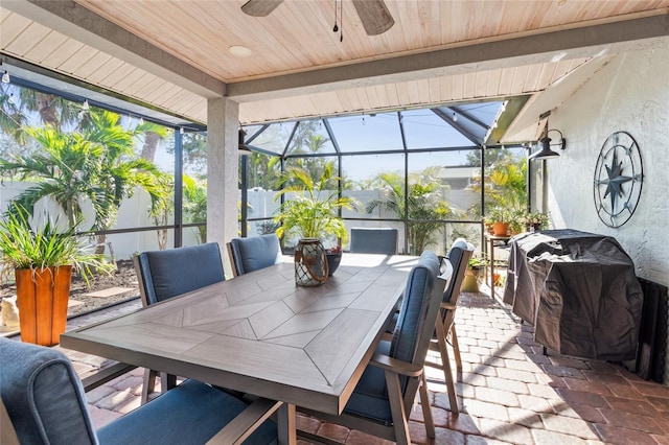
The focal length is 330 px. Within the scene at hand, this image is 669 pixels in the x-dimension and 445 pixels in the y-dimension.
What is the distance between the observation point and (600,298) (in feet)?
7.80

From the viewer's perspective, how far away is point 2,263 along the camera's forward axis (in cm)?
281

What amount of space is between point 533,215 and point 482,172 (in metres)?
1.70

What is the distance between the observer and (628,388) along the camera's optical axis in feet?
7.45

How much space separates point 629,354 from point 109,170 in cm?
545

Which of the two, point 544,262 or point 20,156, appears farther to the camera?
point 20,156

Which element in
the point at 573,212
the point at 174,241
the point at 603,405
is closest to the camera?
the point at 603,405

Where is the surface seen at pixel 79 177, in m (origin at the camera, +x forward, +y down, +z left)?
(3.74, -0.52, 2.92)

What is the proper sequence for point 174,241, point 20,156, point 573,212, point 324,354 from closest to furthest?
point 324,354 → point 20,156 → point 573,212 → point 174,241

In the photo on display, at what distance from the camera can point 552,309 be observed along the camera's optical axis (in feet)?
8.10

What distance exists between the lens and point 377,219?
6578 mm

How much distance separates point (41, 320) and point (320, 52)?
3.37 metres

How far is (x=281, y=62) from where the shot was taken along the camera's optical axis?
120 inches

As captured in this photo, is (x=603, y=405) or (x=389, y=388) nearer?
(x=389, y=388)

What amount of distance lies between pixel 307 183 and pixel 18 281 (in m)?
4.36

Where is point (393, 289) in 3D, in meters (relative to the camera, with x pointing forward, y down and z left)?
(1.95, 0.40, -0.35)

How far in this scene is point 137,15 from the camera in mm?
2301

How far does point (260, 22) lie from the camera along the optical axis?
2383mm

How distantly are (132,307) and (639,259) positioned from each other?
16.9ft

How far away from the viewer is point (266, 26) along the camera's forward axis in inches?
96.1

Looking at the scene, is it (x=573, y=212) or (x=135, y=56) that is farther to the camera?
(x=573, y=212)

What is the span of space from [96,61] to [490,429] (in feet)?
13.7

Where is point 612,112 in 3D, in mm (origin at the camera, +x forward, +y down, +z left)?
(3020, -1023, -2574)
